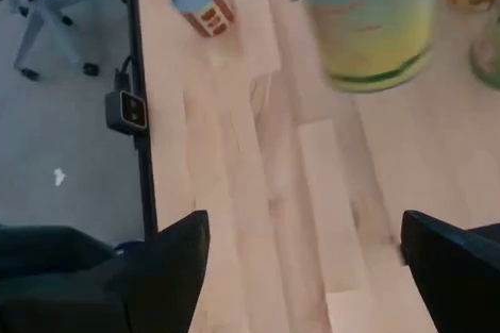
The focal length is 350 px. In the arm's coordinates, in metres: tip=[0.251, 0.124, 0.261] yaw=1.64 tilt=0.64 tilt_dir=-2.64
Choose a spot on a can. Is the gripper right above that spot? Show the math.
Can: at (201, 3)
Spot straight below the gripper: (364, 235)
Offset right in the picture ≈ -0.173 m
Offset up in the picture ≈ 0.273 m
Picture right, in the arm's axes = (cos(yaw), sin(yaw)) = (cos(1.64), sin(1.64)) = (-0.069, 0.998)
Picture up, in the arm's axes = (-sin(yaw), cos(yaw)) = (-0.998, -0.069)
Move = offset right · picture right + offset up · picture up = -0.173 · (-0.069, 0.998) + 0.273 · (-0.998, -0.069) = (-0.261, -0.191) m
New position = tip + move = (0.251, 0.124) + (-0.261, -0.191) = (-0.010, -0.067) m
Length of the move = √((-0.261)² + (-0.191)²) = 0.323 m
Lined up (within 0.02 m)? 0.323 ≥ 0.02, so no
